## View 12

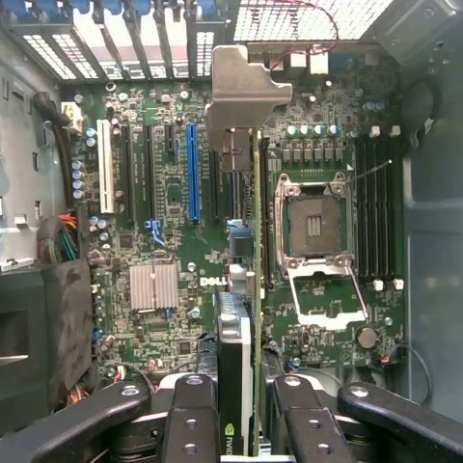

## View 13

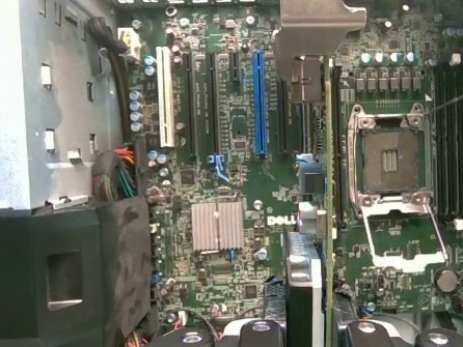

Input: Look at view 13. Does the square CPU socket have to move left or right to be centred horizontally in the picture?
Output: left
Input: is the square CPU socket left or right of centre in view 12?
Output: right
